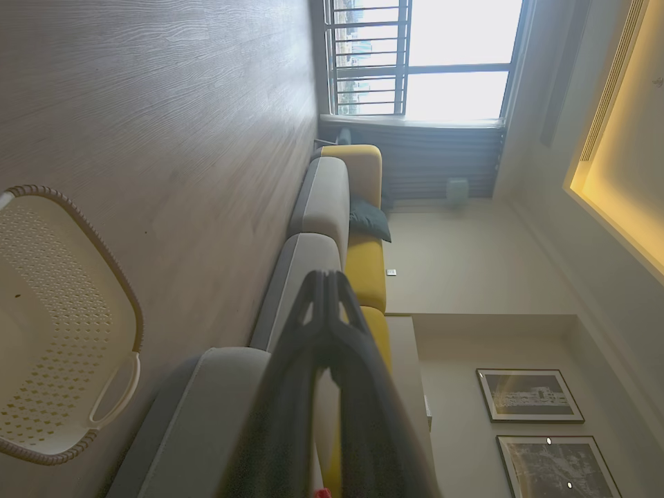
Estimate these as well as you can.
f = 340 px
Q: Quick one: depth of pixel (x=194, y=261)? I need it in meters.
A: 0.992 m.
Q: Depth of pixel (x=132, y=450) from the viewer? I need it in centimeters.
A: 64.4 cm.
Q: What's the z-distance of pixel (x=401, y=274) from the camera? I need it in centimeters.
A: 288.6 cm.
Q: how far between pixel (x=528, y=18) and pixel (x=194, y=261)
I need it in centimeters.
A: 356.9 cm.
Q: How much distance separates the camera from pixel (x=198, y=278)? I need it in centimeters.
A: 101.8 cm.
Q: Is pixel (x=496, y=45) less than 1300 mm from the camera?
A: No.
